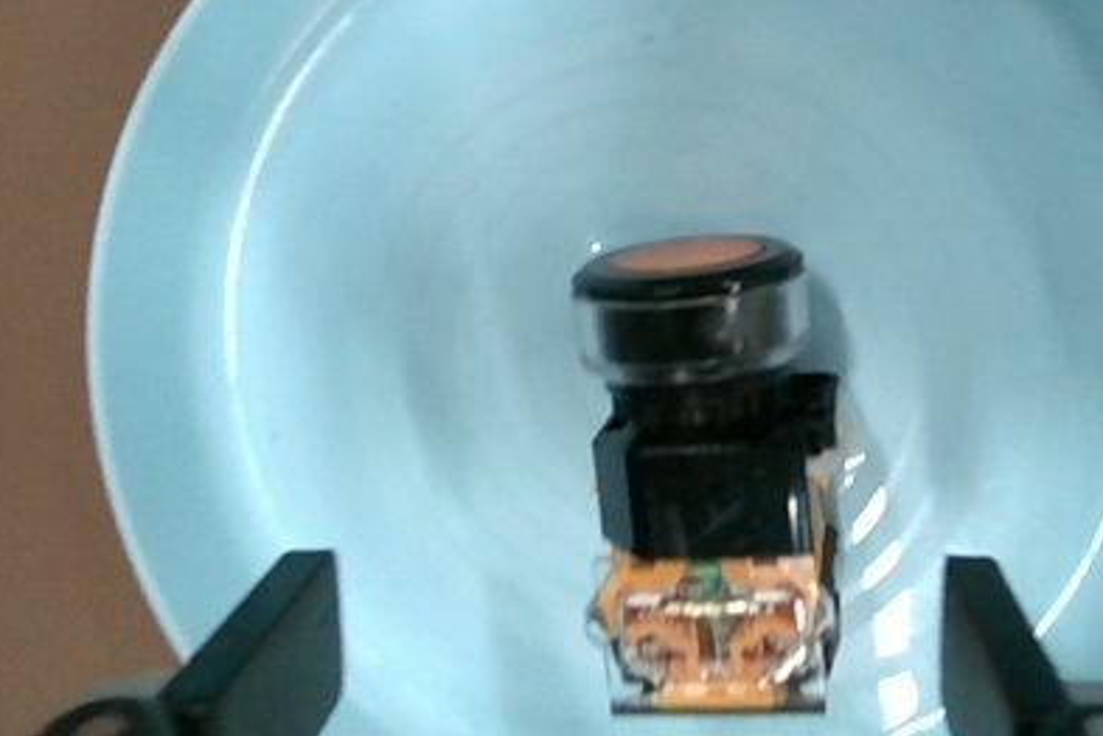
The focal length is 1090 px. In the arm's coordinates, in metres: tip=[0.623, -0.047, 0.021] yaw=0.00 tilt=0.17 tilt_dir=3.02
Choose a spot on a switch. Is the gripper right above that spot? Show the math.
Switch: at (638, 627)
Going straight down, the gripper lands at: (639, 620)
Error right in the image ≈ 0.001 m
Error up in the image ≈ 0.001 m
Image right, in the arm's axes = (cos(yaw), sin(yaw)) = (cos(0.00), sin(0.00)) = (1.000, 0.000)
Image up, in the arm's axes = (-sin(yaw), cos(yaw)) = (0.000, 1.000)
Move = error right * image right + error up * image up = 0.001 * (1.000, 0.000) + 0.001 * (0.000, 1.000) = (0.001, 0.001) m
Target = tip + move = (0.623, -0.047) + (0.001, 0.001) = (0.624, -0.046) m
Length of the move = sqrt(0.001^2 + 0.001^2) = 0.001 m
Lined up (within 0.02 m)? 0.001 < 0.02, so yes
